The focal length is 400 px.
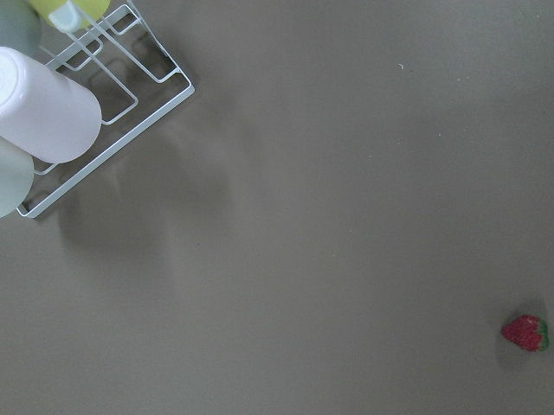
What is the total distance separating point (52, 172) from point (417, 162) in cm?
38.7

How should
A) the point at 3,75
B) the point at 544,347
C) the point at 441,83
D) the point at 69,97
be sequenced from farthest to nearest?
the point at 441,83
the point at 544,347
the point at 69,97
the point at 3,75

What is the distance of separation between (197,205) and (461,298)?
0.908ft

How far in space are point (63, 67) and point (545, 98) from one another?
1.708ft

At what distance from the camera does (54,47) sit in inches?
17.98

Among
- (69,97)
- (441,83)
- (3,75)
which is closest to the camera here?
(3,75)

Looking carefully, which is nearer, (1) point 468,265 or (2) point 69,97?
(2) point 69,97

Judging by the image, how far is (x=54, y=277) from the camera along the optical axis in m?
0.418

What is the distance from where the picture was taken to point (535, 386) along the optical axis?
368mm

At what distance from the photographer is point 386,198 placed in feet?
1.333

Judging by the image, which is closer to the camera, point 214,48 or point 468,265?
point 468,265

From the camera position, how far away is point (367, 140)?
417 millimetres

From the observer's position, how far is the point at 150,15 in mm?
459

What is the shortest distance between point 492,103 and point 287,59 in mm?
219

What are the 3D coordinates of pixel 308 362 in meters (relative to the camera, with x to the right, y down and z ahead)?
(0.030, 0.147, 0.386)

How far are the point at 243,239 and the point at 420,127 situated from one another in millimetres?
216

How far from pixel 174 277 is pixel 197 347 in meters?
0.073

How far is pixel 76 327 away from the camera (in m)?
0.408

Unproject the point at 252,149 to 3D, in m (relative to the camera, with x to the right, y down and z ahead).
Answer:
(-0.027, -0.064, 0.425)

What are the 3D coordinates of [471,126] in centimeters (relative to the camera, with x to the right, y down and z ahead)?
(19.9, -8.5, 41.2)

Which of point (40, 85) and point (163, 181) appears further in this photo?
point (163, 181)

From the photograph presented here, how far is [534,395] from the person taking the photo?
367 mm

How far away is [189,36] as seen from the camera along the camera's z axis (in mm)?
451
